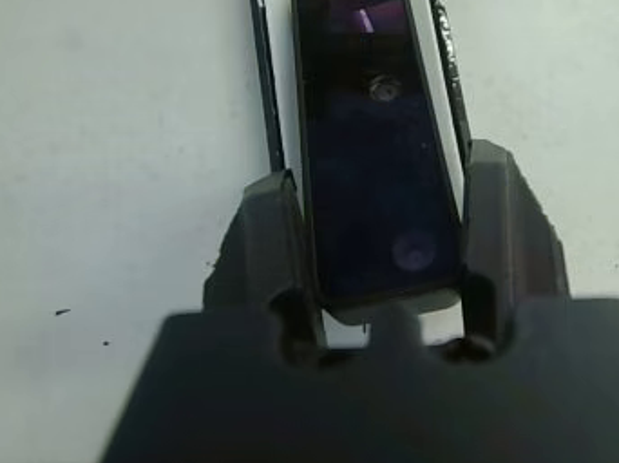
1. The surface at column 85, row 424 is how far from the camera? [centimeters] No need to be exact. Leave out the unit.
15
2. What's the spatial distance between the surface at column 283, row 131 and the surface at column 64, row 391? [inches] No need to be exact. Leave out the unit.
3
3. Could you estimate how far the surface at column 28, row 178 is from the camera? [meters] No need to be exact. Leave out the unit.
0.16
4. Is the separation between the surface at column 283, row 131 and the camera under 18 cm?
yes
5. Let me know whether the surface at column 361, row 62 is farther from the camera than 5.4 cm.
yes
